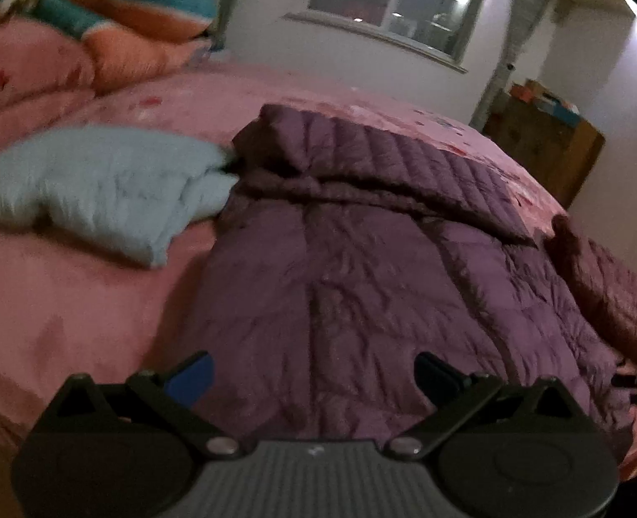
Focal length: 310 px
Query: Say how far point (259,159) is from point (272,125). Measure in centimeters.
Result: Approximately 4.8 cm.
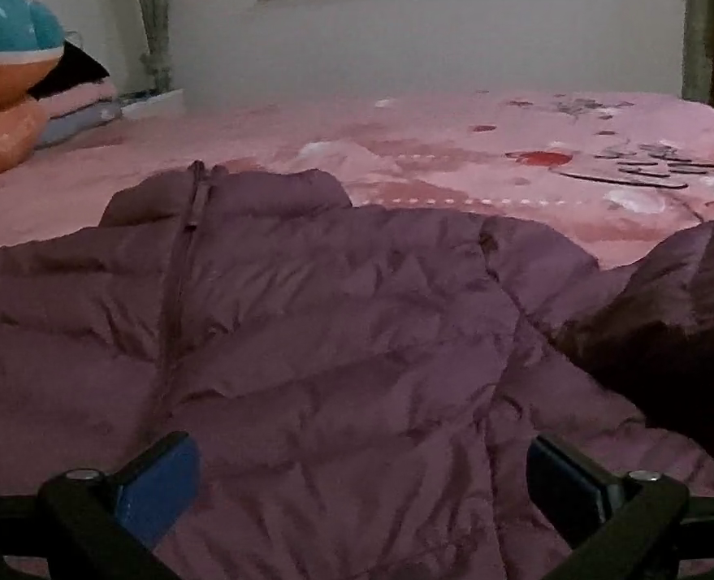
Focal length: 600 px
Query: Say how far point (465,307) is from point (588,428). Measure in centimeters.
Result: Approximately 8.5 cm.
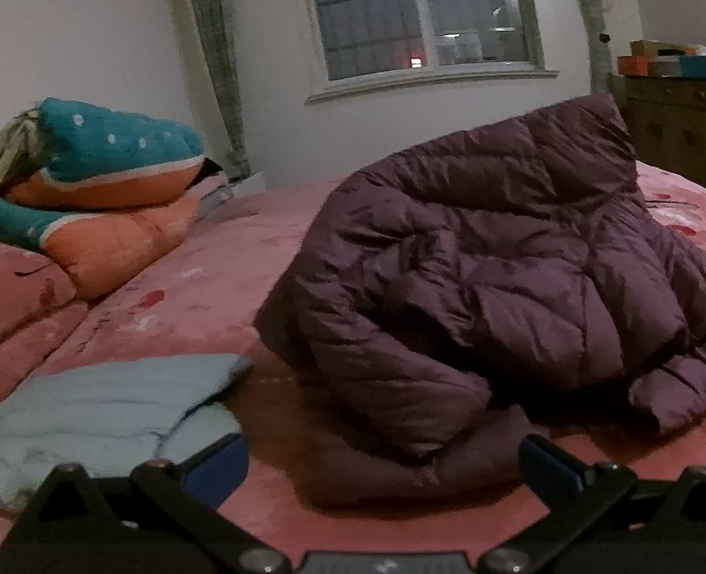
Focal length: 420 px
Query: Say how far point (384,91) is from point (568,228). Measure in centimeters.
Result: Approximately 230.0 cm.
